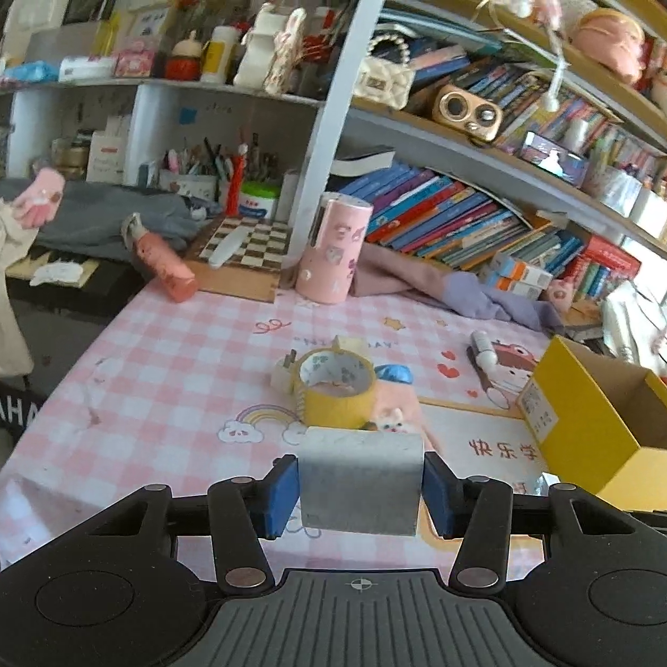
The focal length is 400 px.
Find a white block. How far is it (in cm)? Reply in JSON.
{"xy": [362, 485], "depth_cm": 13.4}
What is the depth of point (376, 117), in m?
0.678
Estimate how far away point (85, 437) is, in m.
0.274
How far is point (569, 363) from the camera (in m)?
0.437
